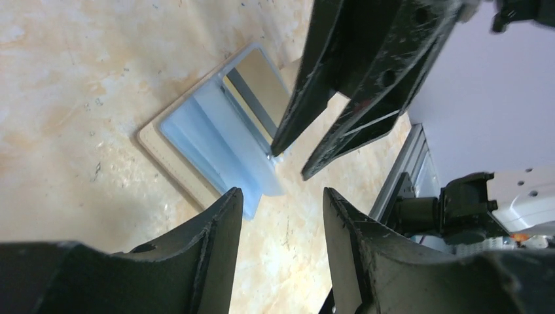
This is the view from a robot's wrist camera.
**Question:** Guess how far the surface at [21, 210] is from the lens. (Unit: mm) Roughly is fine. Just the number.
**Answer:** 131

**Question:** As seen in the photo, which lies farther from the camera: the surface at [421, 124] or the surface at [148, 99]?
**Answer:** surface at [421, 124]

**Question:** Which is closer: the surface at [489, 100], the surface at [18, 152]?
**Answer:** surface at [18, 152]

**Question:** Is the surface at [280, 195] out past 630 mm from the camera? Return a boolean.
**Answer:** false

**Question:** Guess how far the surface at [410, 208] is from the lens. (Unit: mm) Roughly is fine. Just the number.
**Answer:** 449

